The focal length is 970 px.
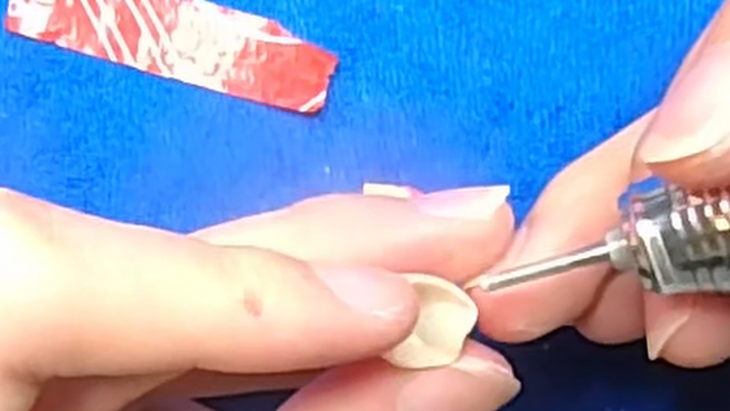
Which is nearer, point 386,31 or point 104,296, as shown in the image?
point 104,296

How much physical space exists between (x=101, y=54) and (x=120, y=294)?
86mm

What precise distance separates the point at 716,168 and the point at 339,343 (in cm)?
4.0

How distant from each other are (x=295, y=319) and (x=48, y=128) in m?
0.086

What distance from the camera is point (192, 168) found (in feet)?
0.544

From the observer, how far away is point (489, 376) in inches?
4.82

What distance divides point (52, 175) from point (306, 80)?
48 millimetres

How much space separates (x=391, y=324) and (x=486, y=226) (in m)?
0.021

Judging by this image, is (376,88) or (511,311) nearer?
(511,311)

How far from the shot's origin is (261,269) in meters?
0.101

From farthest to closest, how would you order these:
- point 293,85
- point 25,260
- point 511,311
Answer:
point 293,85 > point 511,311 > point 25,260

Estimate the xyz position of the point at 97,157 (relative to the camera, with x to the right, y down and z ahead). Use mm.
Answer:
(-47, -8, 166)

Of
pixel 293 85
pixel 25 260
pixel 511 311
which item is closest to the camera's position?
pixel 25 260

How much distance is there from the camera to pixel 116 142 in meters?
0.166

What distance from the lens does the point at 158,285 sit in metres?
0.094

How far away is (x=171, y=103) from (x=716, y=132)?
9.9 cm

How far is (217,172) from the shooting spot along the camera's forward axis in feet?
0.544

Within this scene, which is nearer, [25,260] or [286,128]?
[25,260]

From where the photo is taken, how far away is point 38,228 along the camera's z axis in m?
0.090

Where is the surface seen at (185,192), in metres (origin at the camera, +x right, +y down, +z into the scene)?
(-0.031, -0.002, 0.166)

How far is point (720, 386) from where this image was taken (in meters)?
0.163

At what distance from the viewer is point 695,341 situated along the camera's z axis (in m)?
0.113

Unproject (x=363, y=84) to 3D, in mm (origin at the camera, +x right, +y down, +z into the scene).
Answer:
(-1, -21, 167)
